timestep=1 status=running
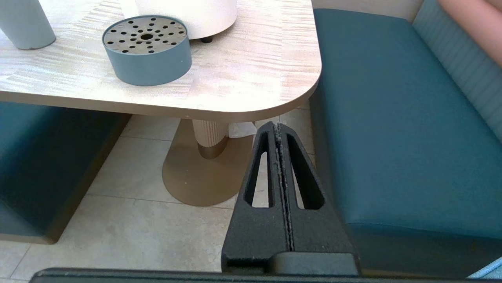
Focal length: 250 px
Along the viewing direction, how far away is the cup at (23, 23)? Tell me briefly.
The depth is 15.4 in.
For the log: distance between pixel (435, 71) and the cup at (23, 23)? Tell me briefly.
Just about 48.9 in.
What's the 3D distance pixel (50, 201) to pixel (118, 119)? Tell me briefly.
Approximately 19.4 in.
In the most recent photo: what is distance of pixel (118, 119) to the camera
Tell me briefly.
Close to 48.7 in.
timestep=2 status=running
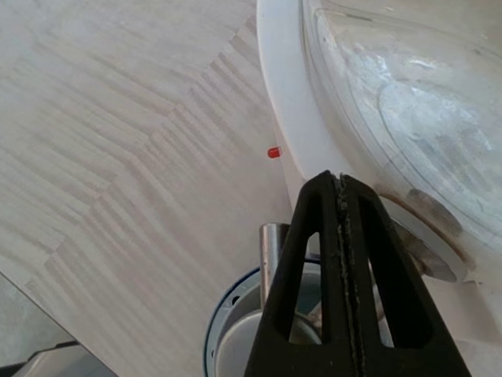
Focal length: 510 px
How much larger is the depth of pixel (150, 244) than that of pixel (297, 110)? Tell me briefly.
Just about 10.0 in.
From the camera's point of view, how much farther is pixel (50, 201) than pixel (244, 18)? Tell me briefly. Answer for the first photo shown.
I'd say 13.1 in.
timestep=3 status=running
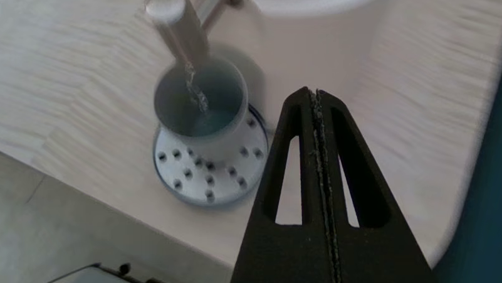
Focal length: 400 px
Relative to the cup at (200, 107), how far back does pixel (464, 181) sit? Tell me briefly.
5.0 in, approximately.
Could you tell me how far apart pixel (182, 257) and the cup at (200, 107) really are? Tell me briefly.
It comes to 36.6 in.
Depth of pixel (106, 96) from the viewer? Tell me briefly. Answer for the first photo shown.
13.8 in from the camera.
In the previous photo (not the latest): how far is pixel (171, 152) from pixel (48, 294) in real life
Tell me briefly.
Around 5.6 in, point to point.
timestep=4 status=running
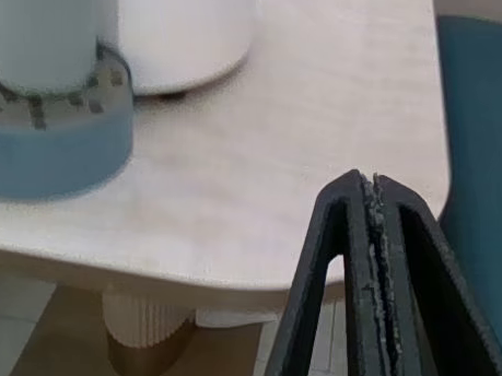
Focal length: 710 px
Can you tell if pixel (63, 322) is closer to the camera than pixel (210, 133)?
No
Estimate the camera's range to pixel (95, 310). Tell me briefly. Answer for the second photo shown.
Pixel (95, 310) sits about 15.1 in away.
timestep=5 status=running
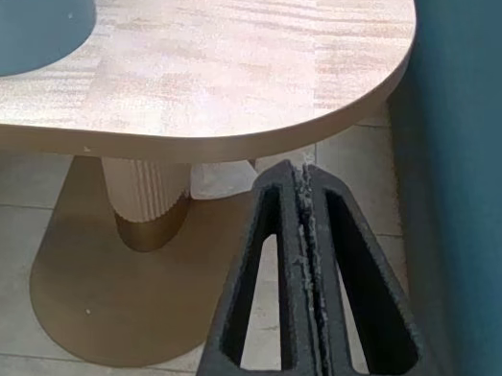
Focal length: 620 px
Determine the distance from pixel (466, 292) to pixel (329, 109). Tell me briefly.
16.2 in
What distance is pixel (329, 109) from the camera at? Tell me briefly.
Somewhere near 14.2 in.
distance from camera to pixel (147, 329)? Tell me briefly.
It's roughly 43.7 in from the lens.
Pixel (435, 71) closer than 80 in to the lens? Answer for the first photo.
Yes
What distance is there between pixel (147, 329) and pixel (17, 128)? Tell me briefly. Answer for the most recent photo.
32.3 in
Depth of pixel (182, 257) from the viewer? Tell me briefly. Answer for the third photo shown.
46.3 in or so.
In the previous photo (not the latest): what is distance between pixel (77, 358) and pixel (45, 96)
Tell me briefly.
Close to 36.4 in.
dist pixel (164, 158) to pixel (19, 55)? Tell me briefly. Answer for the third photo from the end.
Straight line: 10.3 in.
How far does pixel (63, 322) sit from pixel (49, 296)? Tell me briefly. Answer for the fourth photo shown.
That's roughly 2.8 in.
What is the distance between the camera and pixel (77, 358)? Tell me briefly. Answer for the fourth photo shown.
Depth: 49.6 in.
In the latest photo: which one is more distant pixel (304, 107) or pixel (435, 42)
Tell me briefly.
Pixel (435, 42) is the farther one.
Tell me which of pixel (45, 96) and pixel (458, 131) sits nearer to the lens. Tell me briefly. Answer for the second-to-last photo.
Closer: pixel (45, 96)
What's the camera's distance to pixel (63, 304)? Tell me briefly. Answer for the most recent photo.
Its depth is about 44.7 in.
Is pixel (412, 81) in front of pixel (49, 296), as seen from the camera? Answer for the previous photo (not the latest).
Yes
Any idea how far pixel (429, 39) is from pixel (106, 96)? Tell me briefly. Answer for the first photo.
My estimate is 54.1 in.
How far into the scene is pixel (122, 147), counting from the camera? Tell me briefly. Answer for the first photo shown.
It's roughly 48.9 in from the lens.
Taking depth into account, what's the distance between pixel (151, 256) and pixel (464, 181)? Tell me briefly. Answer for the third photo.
Around 37.1 in, point to point.
